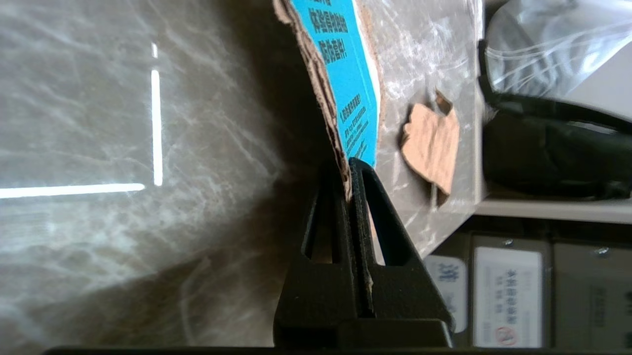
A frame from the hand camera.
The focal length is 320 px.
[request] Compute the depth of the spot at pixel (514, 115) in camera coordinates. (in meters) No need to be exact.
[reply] 0.62m
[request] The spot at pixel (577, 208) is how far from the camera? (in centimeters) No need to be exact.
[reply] 49cm
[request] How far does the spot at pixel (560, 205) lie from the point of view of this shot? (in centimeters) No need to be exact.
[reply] 50cm
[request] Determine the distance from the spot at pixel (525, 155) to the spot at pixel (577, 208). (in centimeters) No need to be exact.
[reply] 15cm
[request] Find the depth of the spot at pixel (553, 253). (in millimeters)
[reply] 527mm
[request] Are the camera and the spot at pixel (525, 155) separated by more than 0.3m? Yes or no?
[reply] yes
